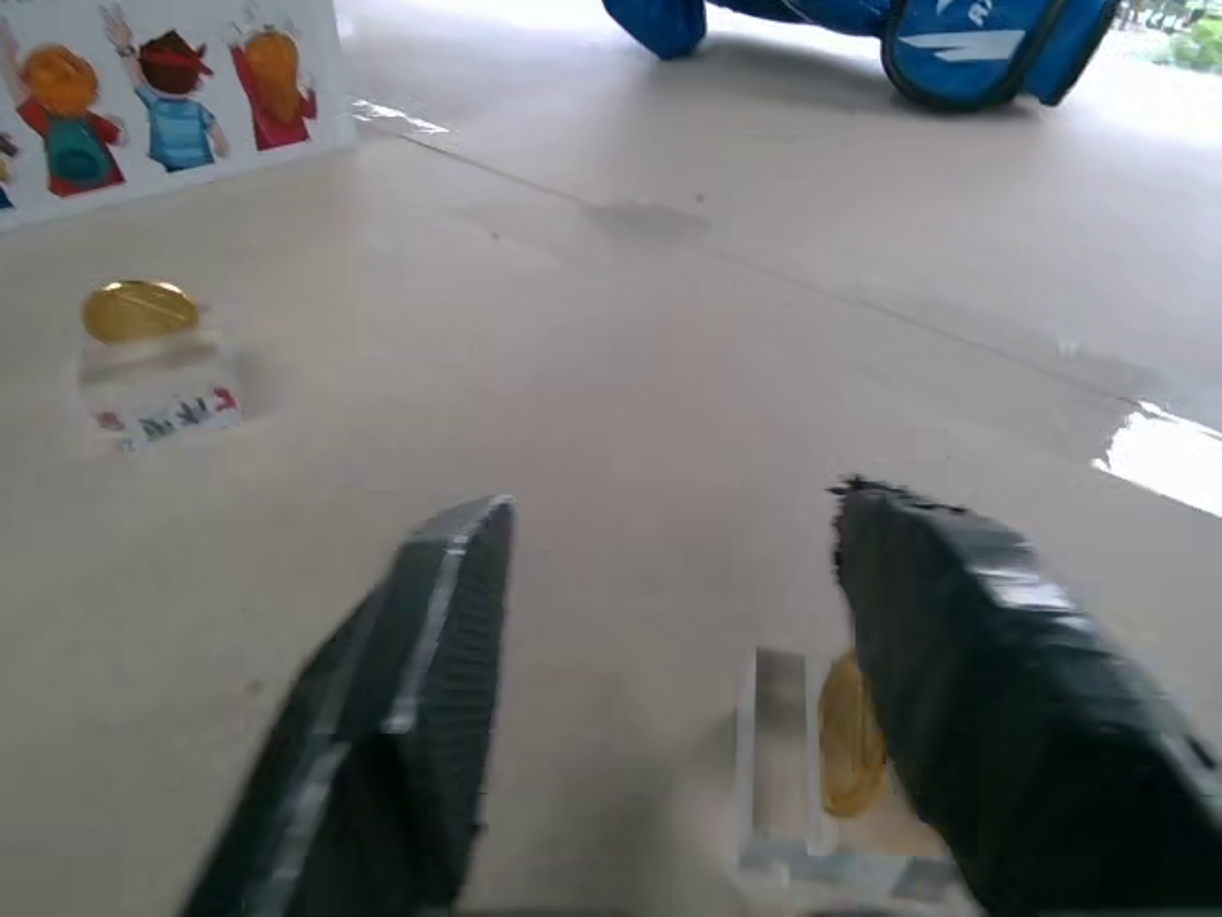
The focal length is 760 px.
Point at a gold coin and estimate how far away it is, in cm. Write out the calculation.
Position in the image: (128, 310)
Endpoints: (136, 281), (143, 338)
Span in pixels = sqrt((143 - 136)**2 + (338 - 281)**2) = 57 px
Actual span ~ 1.3 cm
Depth = focal length * actual span / span in pixels = 760 * 1.3 / 57 = 17.3 cm
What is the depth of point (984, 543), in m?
0.08
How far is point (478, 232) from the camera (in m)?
0.27
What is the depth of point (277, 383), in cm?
19.4
